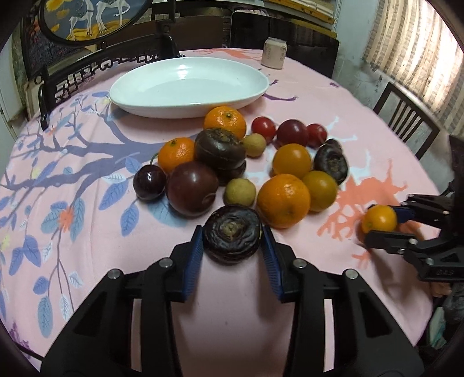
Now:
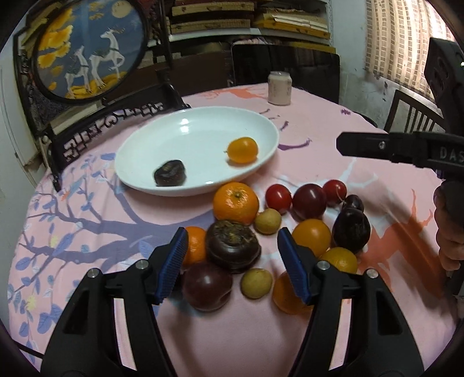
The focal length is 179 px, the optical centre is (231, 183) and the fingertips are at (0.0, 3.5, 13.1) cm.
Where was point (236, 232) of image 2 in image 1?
[226, 135]
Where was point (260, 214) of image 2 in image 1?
[246, 136]
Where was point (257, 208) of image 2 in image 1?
[245, 131]
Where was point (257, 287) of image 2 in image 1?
[242, 192]
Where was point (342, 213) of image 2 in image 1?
[322, 148]
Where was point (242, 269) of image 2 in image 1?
[227, 178]
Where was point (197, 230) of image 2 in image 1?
[187, 139]
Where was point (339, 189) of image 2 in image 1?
[321, 132]
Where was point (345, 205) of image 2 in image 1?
[325, 146]
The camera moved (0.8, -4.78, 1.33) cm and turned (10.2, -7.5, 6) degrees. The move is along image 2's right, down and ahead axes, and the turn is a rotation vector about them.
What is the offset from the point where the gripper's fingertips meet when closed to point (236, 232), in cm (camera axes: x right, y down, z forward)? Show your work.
In image 1: (226, 135)
Lens distortion: small
Corrected for the turn = (226, 135) rotated by (-10.2, 7.5, -6) degrees = (246, 167)
Shift in y = 167 - 232 = -65 px
Pixels from centre = 167 - 183 = -16 px
Depth = (focal length * move down - pixels from centre * move ahead) / shift = (179 * (-4.78) - (-16) * 1.33) / (-65) = (-855.62 - (-21.28)) / (-65) = -834.34 / (-65) = 12.8 cm
Right of the camera = (x - centre x) * depth / focal length = (236 - 231) * 12.8 / 179 = 0.4 cm
Down from the camera = (y - centre y) * depth / focal length = (232 - 183) * 12.8 / 179 = 3.5 cm
Offset = (right, down, depth) - fingertips = (0.4, 3.5, 12.8) - (0.0, 3.5, 13.1) = (0.4, 0.0, -0.3) cm
If I closed now, would that point be between the fingertips? yes
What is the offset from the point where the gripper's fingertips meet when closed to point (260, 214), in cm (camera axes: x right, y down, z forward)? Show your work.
In image 1: (246, 136)
Lens distortion: small
Corrected for the turn = (246, 136) rotated by (-10.2, 7.5, -6) degrees = (266, 166)
Shift in y = 166 - 214 = -48 px
Pixels from centre = 166 - 183 = -17 px
Depth = (focal length * move down - pixels from centre * move ahead) / shift = (179 * (-4.78) - (-17) * 1.33) / (-48) = (-855.62 - (-22.61)) / (-48) = -833.01 / (-48) = 17.4 cm
Right of the camera = (x - centre x) * depth / focal length = (260 - 231) * 17.4 / 179 = 2.8 cm
Down from the camera = (y - centre y) * depth / focal length = (214 - 183) * 17.4 / 179 = 3.0 cm
Offset = (right, down, depth) - fingertips = (2.8, 3.0, 17.4) - (0.0, 3.5, 13.1) = (2.8, -0.5, 4.3) cm
If I closed now, would that point be between the fingertips? no
